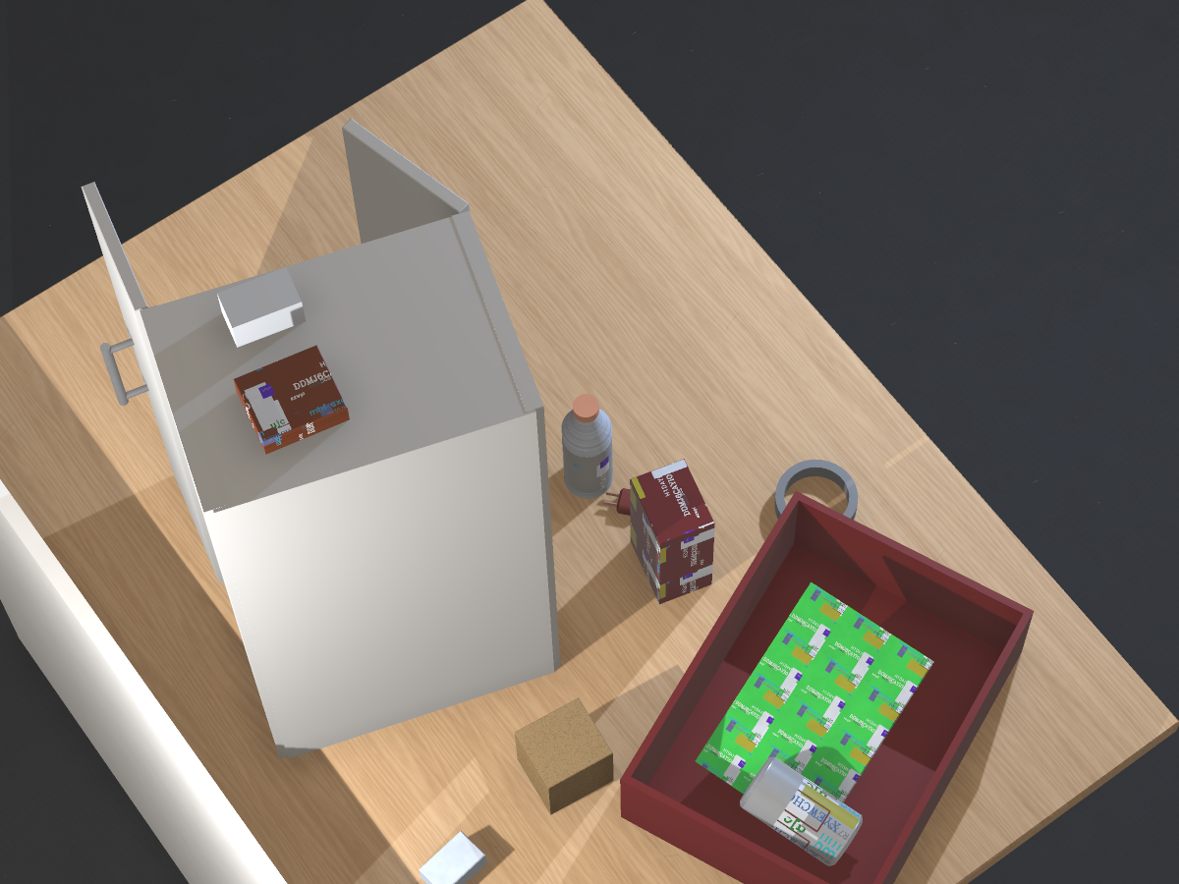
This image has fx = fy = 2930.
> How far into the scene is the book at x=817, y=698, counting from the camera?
3.23 m
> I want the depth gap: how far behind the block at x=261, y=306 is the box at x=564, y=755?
0.42 m
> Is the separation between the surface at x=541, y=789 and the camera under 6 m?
yes
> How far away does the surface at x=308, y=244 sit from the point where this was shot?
3.62 m
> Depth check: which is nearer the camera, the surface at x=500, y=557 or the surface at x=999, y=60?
the surface at x=500, y=557
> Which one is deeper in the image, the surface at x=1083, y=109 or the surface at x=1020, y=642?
the surface at x=1083, y=109
